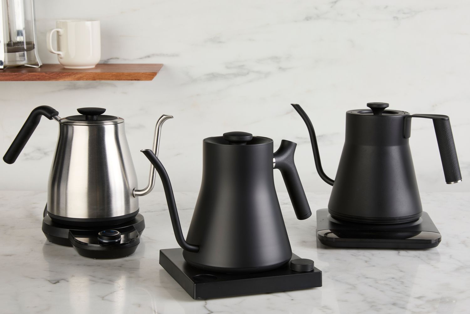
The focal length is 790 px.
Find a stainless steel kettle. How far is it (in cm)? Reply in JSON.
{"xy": [89, 166], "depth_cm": 142.2}
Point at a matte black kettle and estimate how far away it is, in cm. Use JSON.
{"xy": [239, 205], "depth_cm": 120.3}
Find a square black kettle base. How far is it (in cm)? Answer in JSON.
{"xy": [234, 281], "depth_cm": 120.3}
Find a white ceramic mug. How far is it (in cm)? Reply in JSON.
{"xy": [76, 43], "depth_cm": 169.4}
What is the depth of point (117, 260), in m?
1.375
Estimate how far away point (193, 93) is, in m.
1.863
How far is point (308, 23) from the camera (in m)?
1.825
